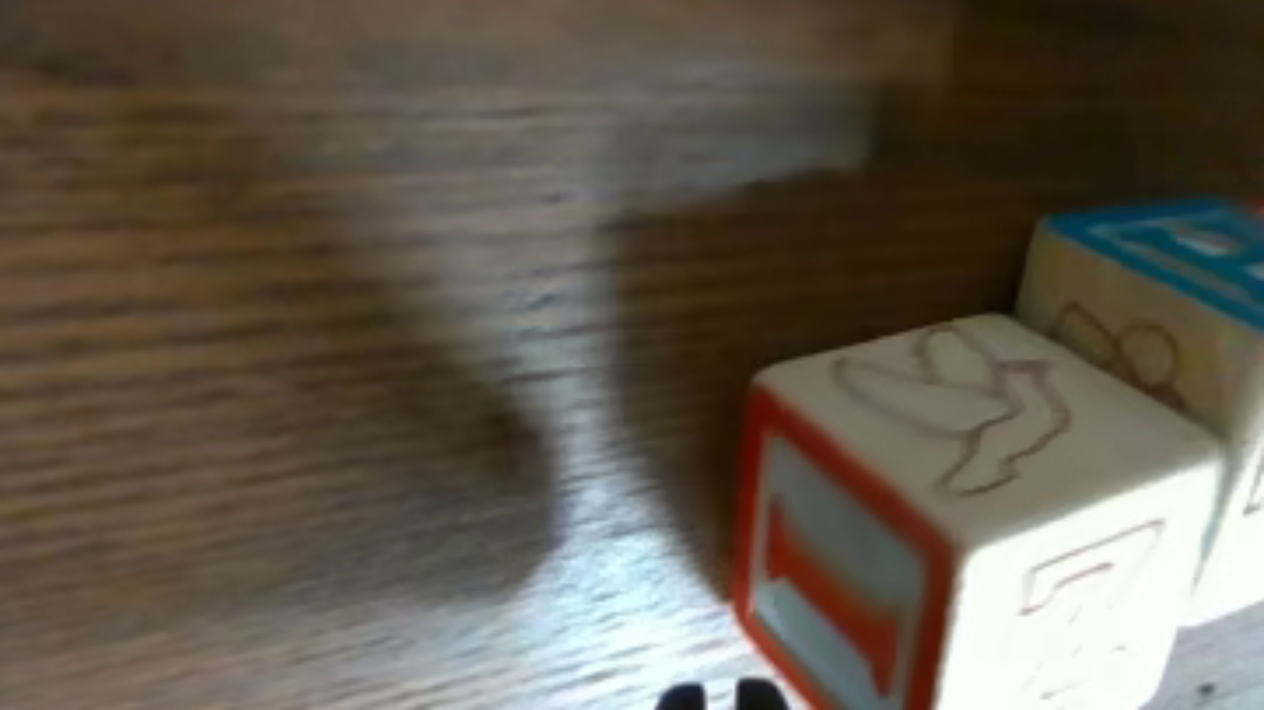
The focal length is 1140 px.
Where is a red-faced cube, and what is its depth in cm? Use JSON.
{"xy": [982, 491], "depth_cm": 8.9}
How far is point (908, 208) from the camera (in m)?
0.107
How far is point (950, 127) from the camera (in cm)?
10.6
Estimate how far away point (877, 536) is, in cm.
9.1
